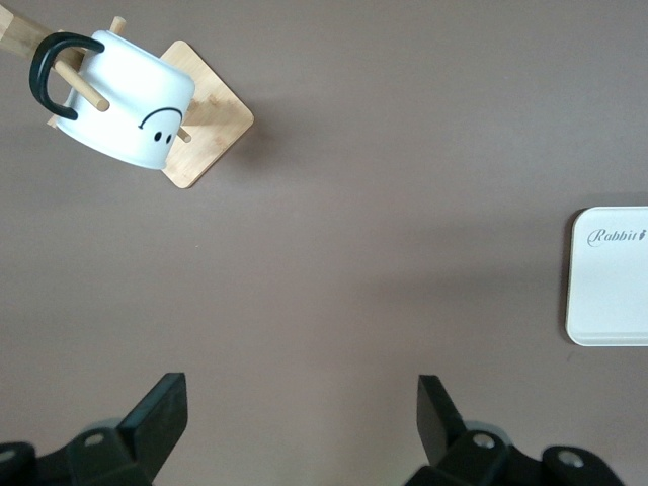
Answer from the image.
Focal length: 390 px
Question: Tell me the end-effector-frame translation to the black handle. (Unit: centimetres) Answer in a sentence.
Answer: The displacement from the fingertips to the black handle in the end-effector frame is 18.8 centimetres to the left, 20.3 centimetres up and 14.2 centimetres forward.

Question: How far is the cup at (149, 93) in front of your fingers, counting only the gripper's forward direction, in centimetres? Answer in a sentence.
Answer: The along-axis distance from the fingertips to the cup works out to 16.8 centimetres.

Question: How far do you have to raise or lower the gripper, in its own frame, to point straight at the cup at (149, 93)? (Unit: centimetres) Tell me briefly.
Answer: Move the gripper 17.3 centimetres up.

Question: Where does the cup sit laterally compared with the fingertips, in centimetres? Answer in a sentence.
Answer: Laterally, the cup lies away from the gripper tips by 13.5 centimetres to the left.

